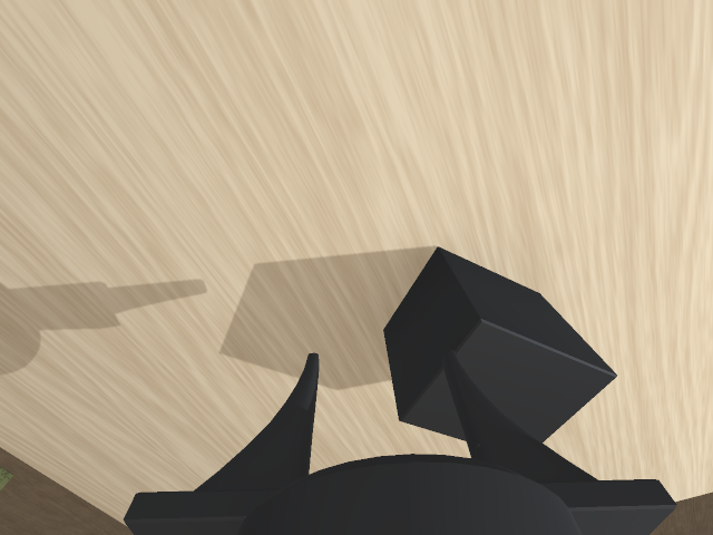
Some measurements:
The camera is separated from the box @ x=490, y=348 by 5.2 in.
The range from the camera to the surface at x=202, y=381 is 8.8 in.
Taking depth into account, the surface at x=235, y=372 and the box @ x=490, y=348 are 6.3 in apart.
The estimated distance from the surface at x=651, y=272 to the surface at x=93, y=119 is 11.6 in.
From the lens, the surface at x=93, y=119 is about 5.8 in away.
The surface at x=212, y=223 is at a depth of 6.8 in.
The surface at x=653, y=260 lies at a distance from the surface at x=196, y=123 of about 9.8 in.
